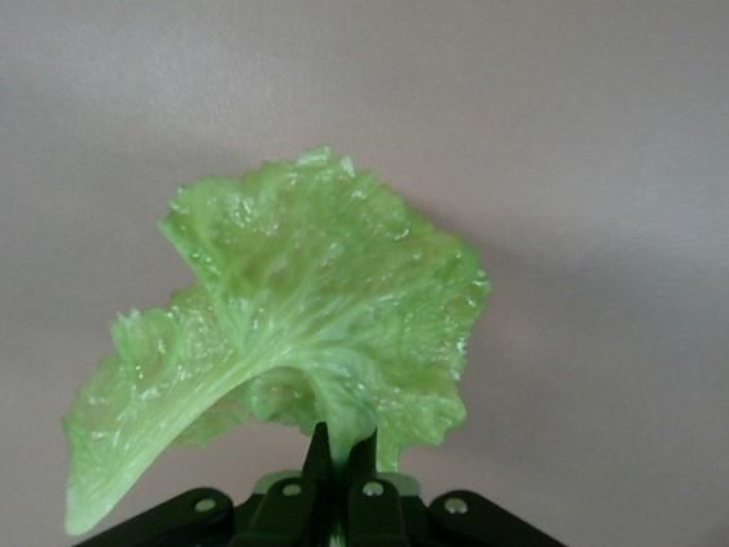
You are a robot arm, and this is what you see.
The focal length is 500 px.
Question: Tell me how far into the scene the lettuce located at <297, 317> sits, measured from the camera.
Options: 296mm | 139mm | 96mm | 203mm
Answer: 139mm

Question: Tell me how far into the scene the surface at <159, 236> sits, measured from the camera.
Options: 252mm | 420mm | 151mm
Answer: 252mm

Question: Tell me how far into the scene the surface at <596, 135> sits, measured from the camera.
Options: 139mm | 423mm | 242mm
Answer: 242mm

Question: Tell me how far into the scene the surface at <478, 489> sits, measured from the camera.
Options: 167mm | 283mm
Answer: 283mm

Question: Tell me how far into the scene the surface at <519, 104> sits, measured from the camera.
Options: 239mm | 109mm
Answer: 239mm

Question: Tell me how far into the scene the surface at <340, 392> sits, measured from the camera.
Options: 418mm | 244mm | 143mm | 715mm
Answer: 143mm

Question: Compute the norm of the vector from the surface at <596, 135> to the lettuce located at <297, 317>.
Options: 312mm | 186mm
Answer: 186mm

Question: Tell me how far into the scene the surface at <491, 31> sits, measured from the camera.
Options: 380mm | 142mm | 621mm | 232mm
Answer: 232mm

